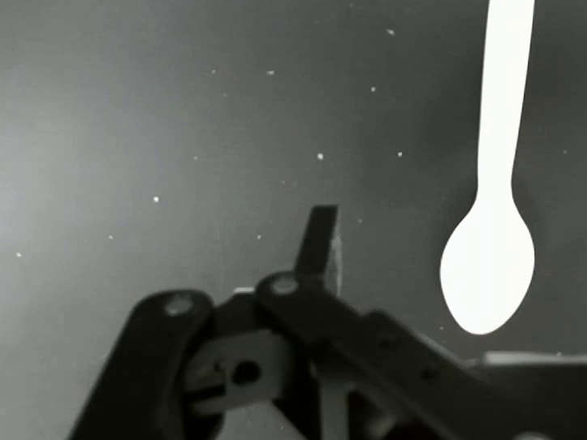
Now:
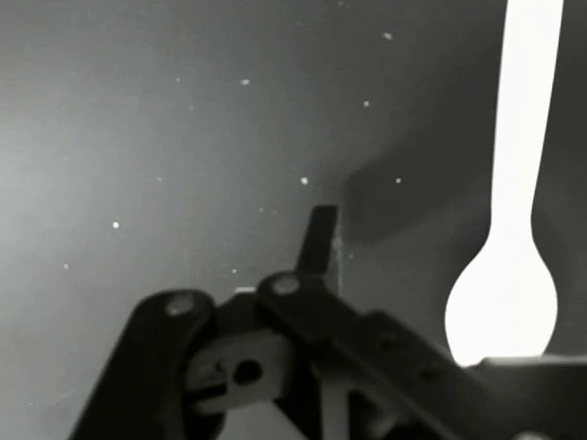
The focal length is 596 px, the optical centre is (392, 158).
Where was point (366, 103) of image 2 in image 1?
[373, 89]
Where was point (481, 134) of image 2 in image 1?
[469, 113]
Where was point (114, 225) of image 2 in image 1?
[155, 199]
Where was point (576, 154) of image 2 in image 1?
[548, 128]
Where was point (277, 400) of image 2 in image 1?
on the gripper
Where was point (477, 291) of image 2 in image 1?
[468, 248]
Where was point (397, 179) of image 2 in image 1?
[399, 153]
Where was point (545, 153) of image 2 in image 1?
[523, 128]
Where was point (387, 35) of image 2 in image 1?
[391, 31]
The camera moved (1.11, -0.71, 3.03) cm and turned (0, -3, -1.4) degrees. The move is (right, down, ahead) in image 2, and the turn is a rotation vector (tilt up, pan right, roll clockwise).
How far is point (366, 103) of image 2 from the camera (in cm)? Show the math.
Match in image 1: (373, 89)
Lens distortion: small
Corrected for the turn = (373, 89) rotated by (0, 3, 1.4) degrees = (406, 89)
Parallax in x = 406 - 366 = 40 px
Pixels from centre = 406 - 392 = 14 px
Depth = (focal length * move right - pixels from centre * move ahead) / parallax = (596 * 1.11 - 14 * 3.03) / 40 = (661.56 - 42.42) / 40 = 619.14 / 40 = 15.5 cm
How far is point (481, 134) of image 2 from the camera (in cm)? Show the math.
Match in image 1: (469, 113)
Lens distortion: small
Corrected for the turn = (469, 113) rotated by (0, 3, 1.4) degrees = (502, 115)
Parallax in x = 502 - 481 = 21 px
Pixels from centre = 502 - 392 = 110 px
Depth = (focal length * move right - pixels from centre * move ahead) / parallax = (596 * 1.11 - 110 * 3.03) / 21 = (661.56 - 333.3) / 21 = 328.26 / 21 = 15.6 cm
